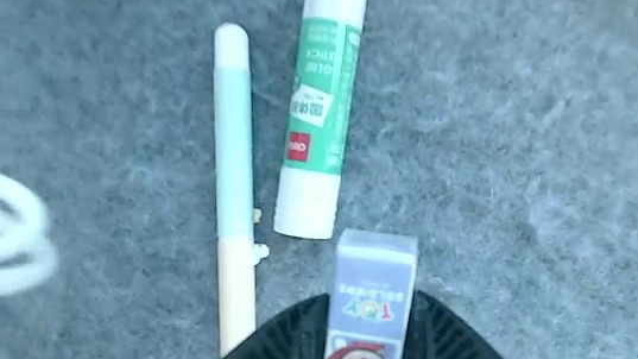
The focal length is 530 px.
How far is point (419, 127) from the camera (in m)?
0.185
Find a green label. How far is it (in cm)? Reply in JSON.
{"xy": [328, 45], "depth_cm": 16.7}
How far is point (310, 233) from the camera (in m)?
0.173
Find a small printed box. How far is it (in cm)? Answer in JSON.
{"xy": [376, 265], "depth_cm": 10.6}
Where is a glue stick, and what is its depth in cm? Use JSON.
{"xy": [334, 4], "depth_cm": 16.7}
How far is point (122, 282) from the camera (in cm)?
19.3
